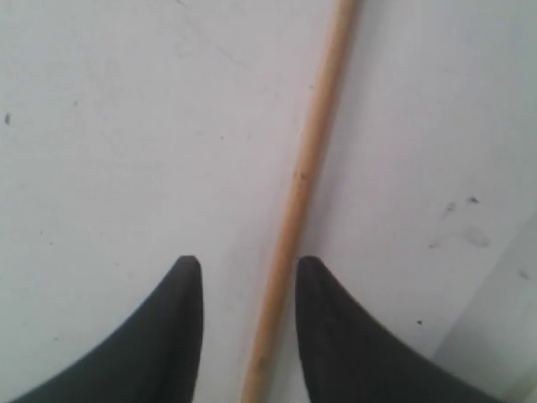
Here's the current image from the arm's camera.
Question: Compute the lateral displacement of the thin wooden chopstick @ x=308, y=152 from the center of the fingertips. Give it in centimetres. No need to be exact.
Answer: Right by 2 centimetres

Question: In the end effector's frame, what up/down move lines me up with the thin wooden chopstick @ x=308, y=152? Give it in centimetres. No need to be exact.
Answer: Up by 3 centimetres

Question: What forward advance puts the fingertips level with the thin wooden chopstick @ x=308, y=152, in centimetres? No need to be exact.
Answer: 4 centimetres

